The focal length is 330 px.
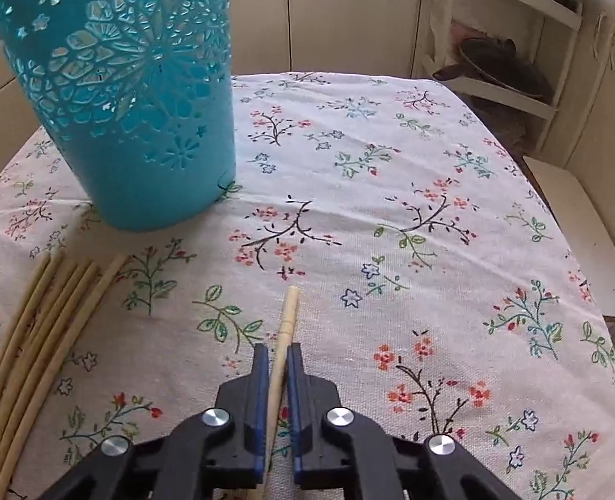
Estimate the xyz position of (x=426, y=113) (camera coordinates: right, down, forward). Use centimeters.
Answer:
(11.1, -12.7, 26.9)

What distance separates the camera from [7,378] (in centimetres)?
10.5

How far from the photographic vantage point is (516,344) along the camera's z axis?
0.128 m

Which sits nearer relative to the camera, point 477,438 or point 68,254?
point 477,438

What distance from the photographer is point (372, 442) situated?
6.7 cm

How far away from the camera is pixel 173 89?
4.78 inches

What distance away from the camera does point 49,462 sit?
8.4 cm

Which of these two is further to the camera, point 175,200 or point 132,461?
point 175,200

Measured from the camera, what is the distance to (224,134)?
170 millimetres

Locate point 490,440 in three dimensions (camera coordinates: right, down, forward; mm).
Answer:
(77, 74, 99)

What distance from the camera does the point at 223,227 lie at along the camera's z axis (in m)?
0.175

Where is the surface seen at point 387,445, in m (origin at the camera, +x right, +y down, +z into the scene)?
(0.020, 0.046, 0.065)

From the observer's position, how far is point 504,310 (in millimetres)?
140

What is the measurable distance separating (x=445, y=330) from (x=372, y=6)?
3.043 feet

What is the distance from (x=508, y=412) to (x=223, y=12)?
220 mm

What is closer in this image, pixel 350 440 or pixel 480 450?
pixel 350 440

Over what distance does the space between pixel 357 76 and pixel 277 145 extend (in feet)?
0.541

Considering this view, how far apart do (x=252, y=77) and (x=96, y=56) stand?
0.818 ft

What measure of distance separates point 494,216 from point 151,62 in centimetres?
20.5

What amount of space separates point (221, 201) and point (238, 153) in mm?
51

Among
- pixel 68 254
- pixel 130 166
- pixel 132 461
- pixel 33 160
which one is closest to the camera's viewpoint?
pixel 132 461

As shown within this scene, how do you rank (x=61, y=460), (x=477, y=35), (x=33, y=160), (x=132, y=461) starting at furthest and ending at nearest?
(x=477, y=35), (x=33, y=160), (x=61, y=460), (x=132, y=461)

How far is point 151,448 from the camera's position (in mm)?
64
